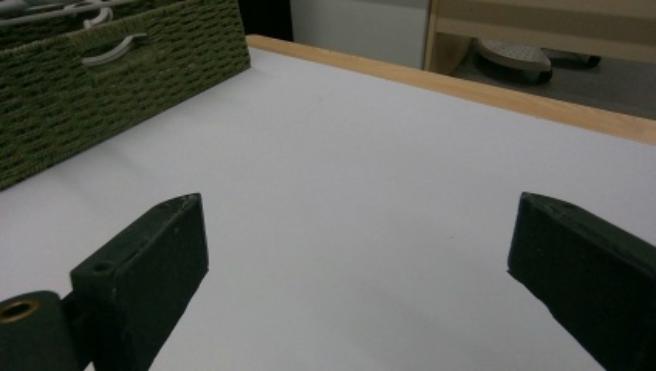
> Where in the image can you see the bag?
The camera can't see the bag from here.
> If you measured from the camera, would pixel (628, 164) or the basket at (116, 85) be closer?
Pixel (628, 164)
